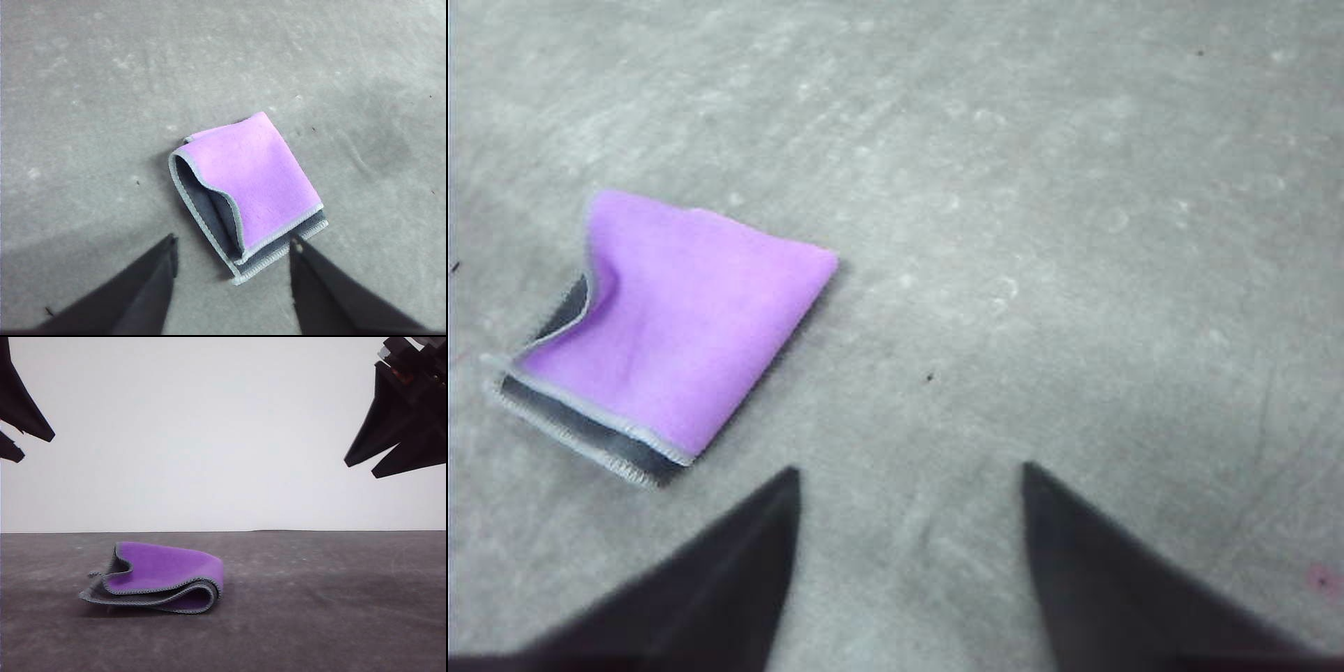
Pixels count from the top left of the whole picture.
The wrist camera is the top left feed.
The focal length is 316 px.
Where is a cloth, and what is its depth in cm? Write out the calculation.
Position in the image: (248, 189)
Endpoints: (208, 130), (285, 253)
Span in the image = √((285 − 208)² + (253 − 130)²) = 145 px
Real span ≈ 13.5 cm
Distance from the camera = focal length × real span / span in the image = 316 × 13.5 / 145 = 29.4 cm
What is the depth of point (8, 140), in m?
0.263
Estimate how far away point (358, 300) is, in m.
0.080
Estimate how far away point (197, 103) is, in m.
0.346
